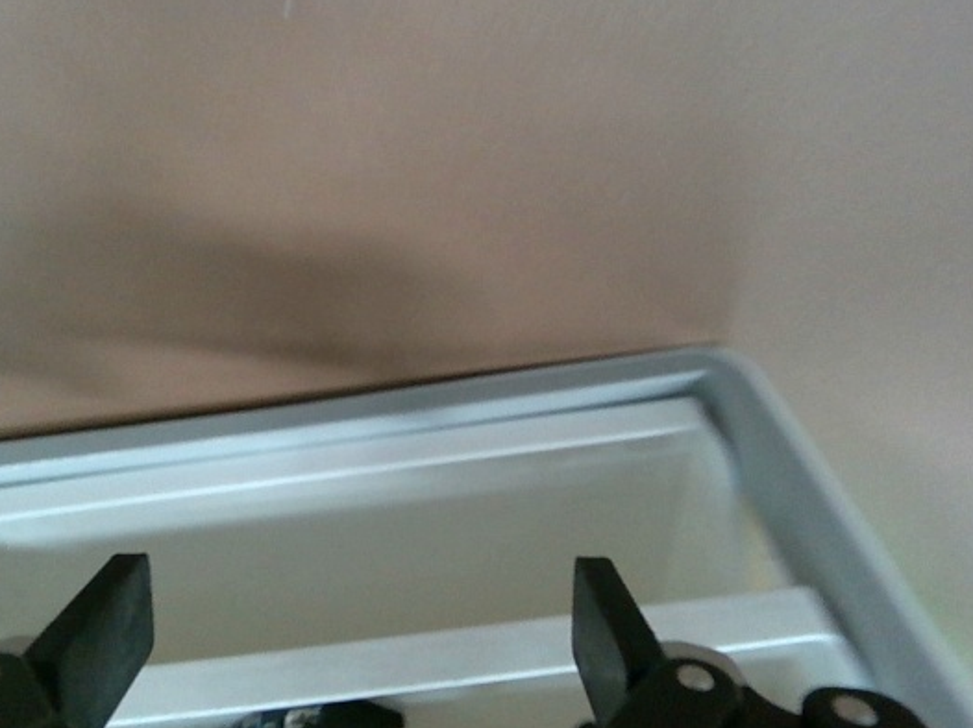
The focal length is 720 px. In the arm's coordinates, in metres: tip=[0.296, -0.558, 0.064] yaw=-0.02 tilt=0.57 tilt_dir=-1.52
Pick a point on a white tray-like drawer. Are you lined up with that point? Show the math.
White tray-like drawer: pixel (365, 411)
Spot straight below the gripper: (361, 378)
Gap right in the picture ≈ 0.001 m
Gap up in the picture ≈ -0.005 m
Picture right, in the arm's axes = (cos(yaw), sin(yaw)) = (cos(-0.02), sin(-0.02)) = (1.000, -0.020)
Picture up, in the arm's axes = (-sin(yaw), cos(yaw)) = (0.020, 1.000)
Move = gap right × picture right + gap up × picture up = 0.001 × (1.000, -0.020) + (-0.005) × (0.020, 1.000) = (0.001, -0.005) m
Target = tip + move = (0.296, -0.558) + (0.001, -0.005) = (0.297, -0.563) m
Length of the move = √(0.001² + (-0.005)²) = 0.005 m
Lined up (within 0.02 m)? 0.005 < 0.02, so yes
